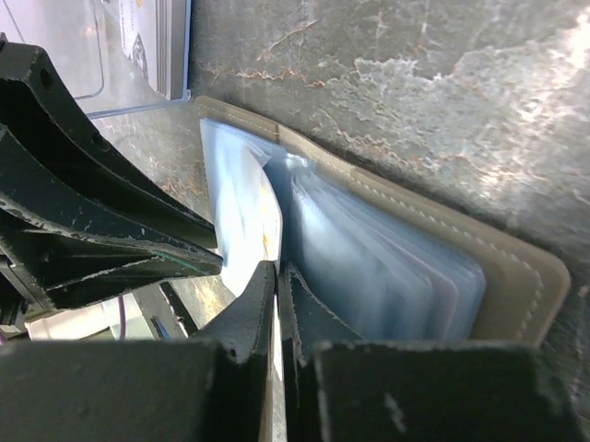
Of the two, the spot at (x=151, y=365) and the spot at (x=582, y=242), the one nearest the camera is the spot at (x=151, y=365).
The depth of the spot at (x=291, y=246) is 15.2 cm.
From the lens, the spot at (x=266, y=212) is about 15.8 cm away.
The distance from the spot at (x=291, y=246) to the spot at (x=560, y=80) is 9.9 cm.
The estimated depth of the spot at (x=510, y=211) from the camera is 8.7 cm.
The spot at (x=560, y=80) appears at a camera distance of 7.3 cm.
